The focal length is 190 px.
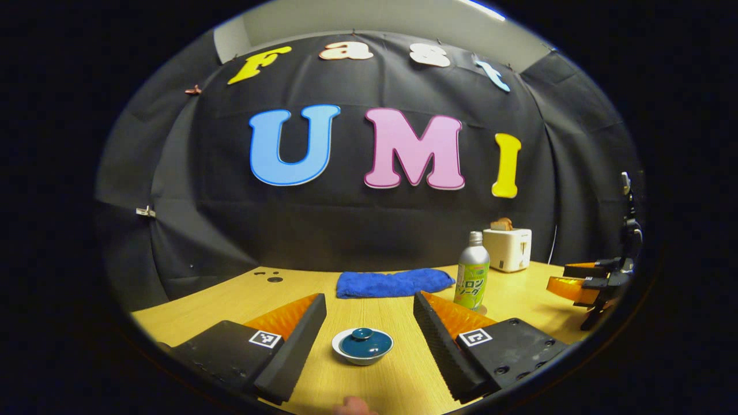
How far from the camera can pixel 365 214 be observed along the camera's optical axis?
23.35 inches

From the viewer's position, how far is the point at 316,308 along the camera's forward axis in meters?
0.113

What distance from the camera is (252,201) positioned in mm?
554

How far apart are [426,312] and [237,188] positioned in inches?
27.18

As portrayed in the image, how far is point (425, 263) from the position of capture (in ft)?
2.078

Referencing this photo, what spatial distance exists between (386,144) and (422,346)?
1.977ft

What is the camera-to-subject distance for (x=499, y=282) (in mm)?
413

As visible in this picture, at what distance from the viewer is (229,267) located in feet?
1.796

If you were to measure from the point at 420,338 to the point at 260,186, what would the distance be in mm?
654

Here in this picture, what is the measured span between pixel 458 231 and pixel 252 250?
0.777 metres

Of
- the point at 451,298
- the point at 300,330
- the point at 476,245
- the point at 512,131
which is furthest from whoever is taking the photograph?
the point at 512,131

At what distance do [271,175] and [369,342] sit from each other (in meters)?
0.588

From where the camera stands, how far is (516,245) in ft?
1.505

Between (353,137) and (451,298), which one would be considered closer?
(451,298)

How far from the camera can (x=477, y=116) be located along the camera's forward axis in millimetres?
542

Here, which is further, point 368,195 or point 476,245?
point 368,195

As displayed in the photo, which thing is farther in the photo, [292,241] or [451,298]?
[292,241]

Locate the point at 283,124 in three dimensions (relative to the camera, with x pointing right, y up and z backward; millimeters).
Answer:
(-303, 362, -534)

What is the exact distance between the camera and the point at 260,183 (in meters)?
0.548

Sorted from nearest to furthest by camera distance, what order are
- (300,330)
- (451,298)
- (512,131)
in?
1. (300,330)
2. (451,298)
3. (512,131)

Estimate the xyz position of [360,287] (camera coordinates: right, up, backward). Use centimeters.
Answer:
(-2.1, -21.7, -44.0)

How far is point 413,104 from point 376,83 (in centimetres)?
18.0

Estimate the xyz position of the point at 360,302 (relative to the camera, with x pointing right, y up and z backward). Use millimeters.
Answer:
(-19, -241, -392)
